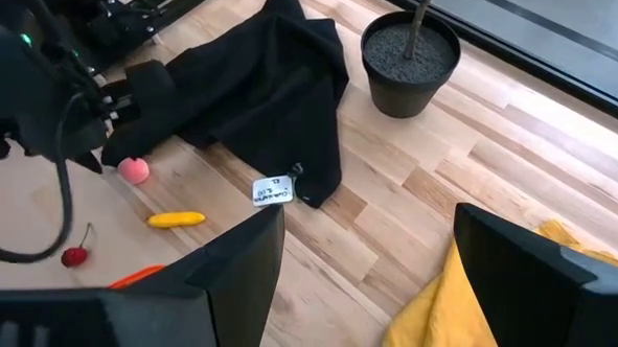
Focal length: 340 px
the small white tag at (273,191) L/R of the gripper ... Left.
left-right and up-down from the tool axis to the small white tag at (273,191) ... Left by 9.6 cm, down by 13.3 cm.
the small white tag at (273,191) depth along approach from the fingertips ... 29.0 cm.
